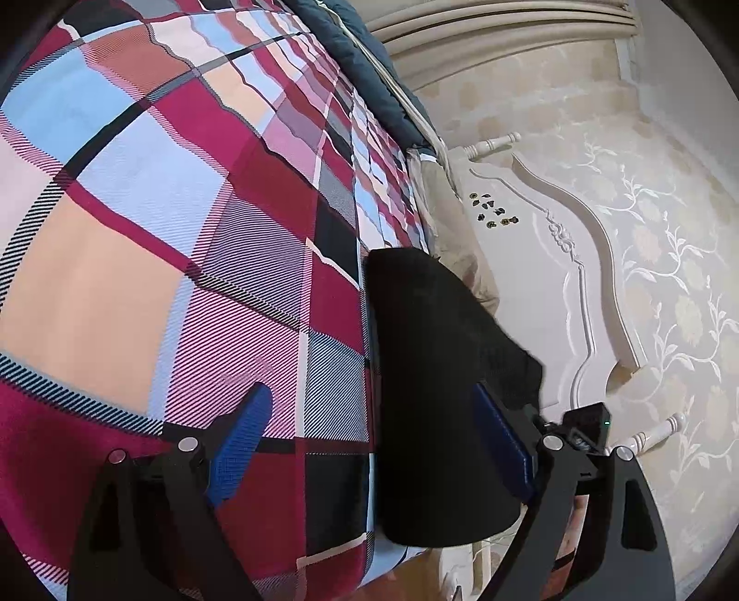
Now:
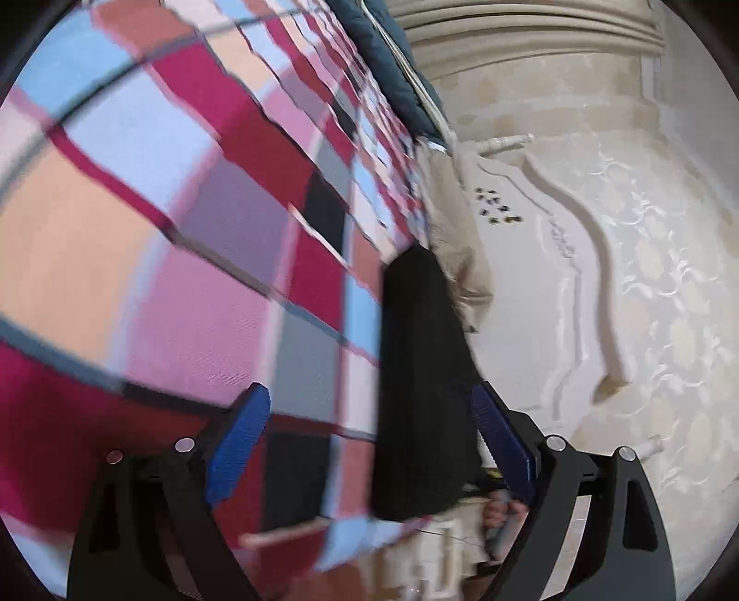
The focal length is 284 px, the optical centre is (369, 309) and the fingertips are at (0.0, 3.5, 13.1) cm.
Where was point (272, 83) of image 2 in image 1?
[269, 114]
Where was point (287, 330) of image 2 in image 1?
[314, 358]
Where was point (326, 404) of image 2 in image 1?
[356, 425]
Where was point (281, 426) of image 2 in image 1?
[317, 449]
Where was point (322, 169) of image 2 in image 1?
[326, 196]
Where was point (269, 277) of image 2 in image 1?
[292, 309]
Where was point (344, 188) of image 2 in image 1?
[349, 213]
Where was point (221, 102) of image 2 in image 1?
[224, 138]
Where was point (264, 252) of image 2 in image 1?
[284, 284]
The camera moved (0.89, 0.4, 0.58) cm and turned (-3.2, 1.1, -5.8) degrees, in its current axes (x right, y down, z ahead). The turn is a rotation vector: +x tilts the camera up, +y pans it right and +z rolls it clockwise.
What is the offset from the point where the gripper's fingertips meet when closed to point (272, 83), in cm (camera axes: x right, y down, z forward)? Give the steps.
Match in image 1: (269, 114)
Lens distortion: too large to triangulate
Depth by eye ≈ 16.9 cm
Right of the camera ≈ -8.0 cm
Down from the camera ≈ -18.7 cm
From the fingertips = (right, down, depth) − fingertips = (-8.0, -18.7, 16.9) − (0.0, 3.5, 13.1) = (-8.0, -22.2, 3.8) cm
If I closed now, would that point be between the fingertips? no
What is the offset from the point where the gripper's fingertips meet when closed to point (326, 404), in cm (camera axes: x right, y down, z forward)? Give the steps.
Match in image 1: (356, 425)
Lens distortion: too large to triangulate
Depth by eye ≈ 16.6 cm
Right of the camera ≈ -2.6 cm
Down from the camera ≈ 5.8 cm
From the fingertips = (right, down, depth) − fingertips = (-2.6, 5.8, 16.6) − (0.0, 3.5, 13.1) = (-2.6, 2.3, 3.5) cm
If I closed now, would that point be between the fingertips? no
